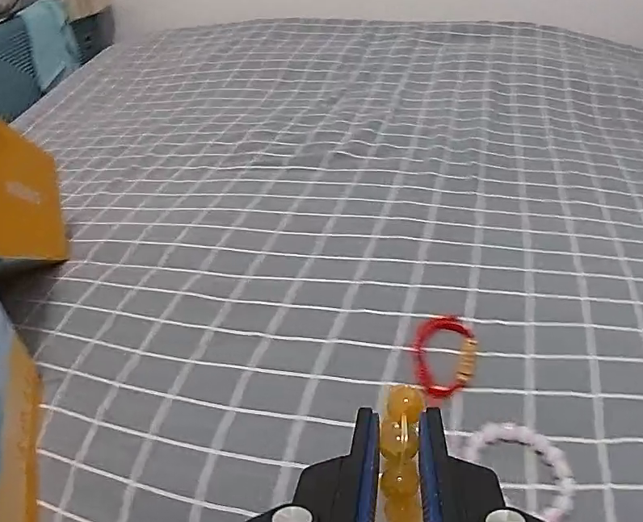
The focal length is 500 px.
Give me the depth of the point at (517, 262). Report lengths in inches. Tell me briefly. Close to 17.1 inches.
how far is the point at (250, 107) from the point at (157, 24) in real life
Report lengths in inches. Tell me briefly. roughly 25.5 inches
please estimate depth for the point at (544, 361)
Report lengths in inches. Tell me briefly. About 13.0 inches from the camera.
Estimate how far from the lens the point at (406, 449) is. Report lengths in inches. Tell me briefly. Roughly 4.4 inches.
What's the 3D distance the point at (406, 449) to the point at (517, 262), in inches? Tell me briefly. The distance is about 14.3 inches.
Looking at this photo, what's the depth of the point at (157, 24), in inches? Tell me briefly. Maybe 47.7 inches.
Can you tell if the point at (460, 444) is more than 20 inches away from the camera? No.
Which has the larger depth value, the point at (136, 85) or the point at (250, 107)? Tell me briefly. Looks like the point at (136, 85).
